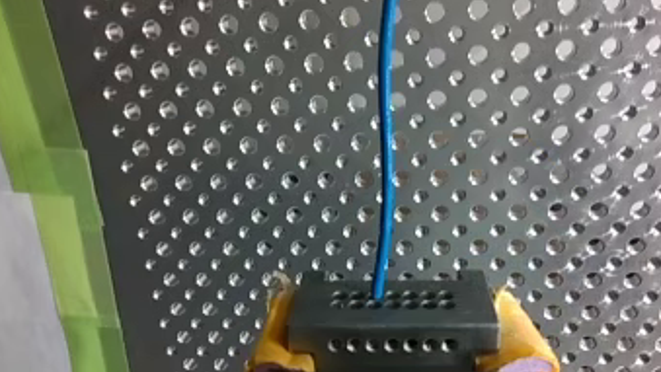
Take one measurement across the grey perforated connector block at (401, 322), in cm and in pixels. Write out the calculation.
Physical size ≈ 4.0 cm
Opposite edges: (289, 324), (495, 321)
Size in the image = sqrt((495 - 289)^2 + (324 - 321)^2) = 206 px
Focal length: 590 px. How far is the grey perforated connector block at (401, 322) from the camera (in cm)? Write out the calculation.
Depth = focal length * physical size / size in the image = 590 * 4.0 / 206 = 11.5 cm
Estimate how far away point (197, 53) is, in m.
0.29
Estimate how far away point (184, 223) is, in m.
0.33
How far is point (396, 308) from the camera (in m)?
0.12
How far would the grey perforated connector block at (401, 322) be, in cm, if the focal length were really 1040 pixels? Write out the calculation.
Depth = focal length * physical size / size in the image = 1040 * 4.0 / 206 = 20.2 cm
